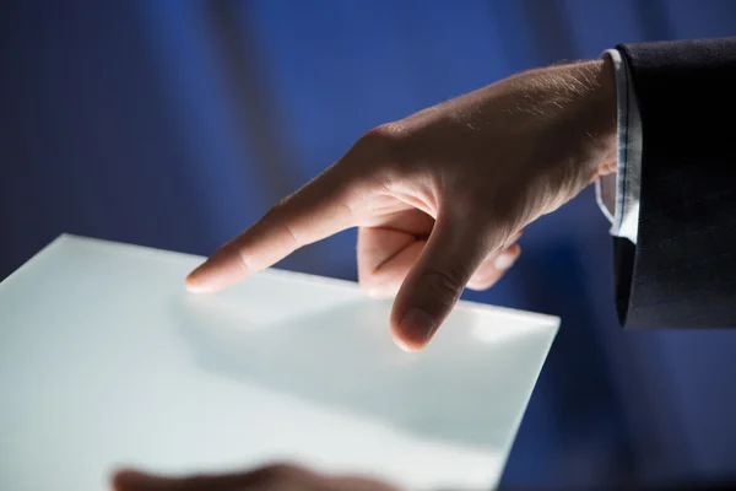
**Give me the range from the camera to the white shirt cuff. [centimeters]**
It's 46.0 cm away.

